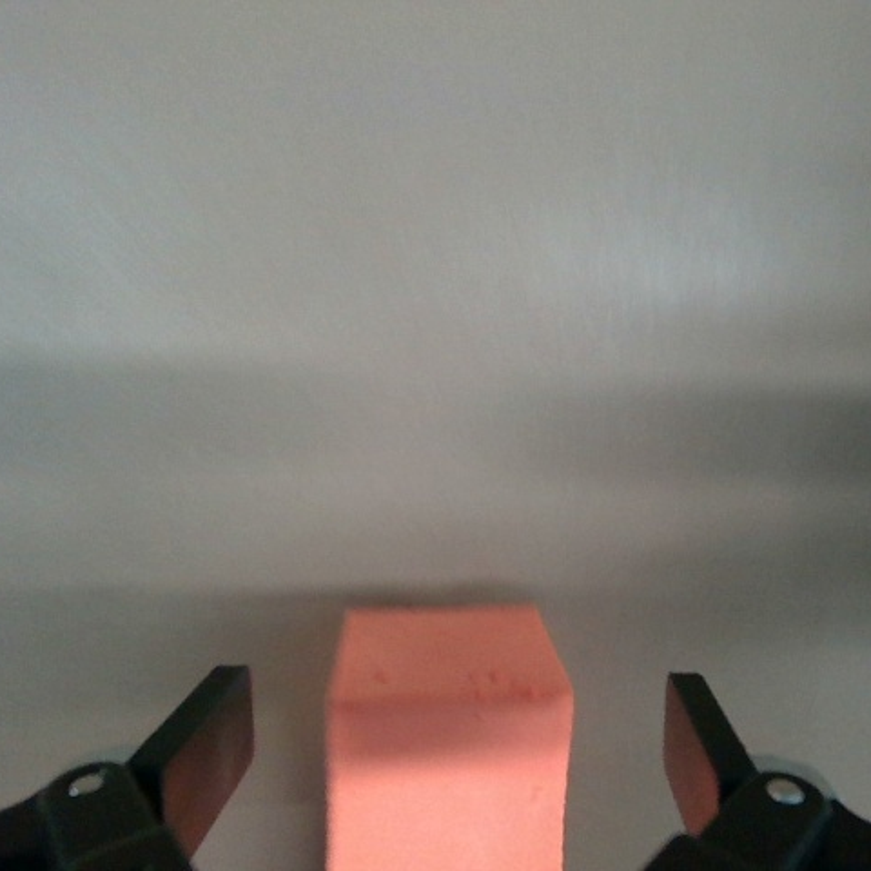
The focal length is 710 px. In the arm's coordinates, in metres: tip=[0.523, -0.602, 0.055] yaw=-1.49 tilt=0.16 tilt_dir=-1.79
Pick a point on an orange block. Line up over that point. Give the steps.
Orange block: at (449, 706)
Spot straight below the gripper: (460, 708)
Gap right in the picture ~ -0.003 m
Gap up in the picture ~ 0.001 m
Picture right, in the arm's axes = (cos(yaw), sin(yaw)) = (cos(-1.49), sin(-1.49)) = (0.081, -0.997)
Picture up, in the arm's axes = (-sin(yaw), cos(yaw)) = (0.997, 0.081)
Move = gap right * picture right + gap up * picture up = -0.003 * (0.081, -0.997) + 0.001 * (0.997, 0.081) = (0.001, 0.003) m
New position = tip + move = (0.523, -0.602) + (0.001, 0.003) = (0.524, -0.599) m
Length of the move = sqrt(0.001**2 + 0.003**2) = 0.003 m
Lined up already (within 0.02 m)? 0.003 < 0.02, so yes
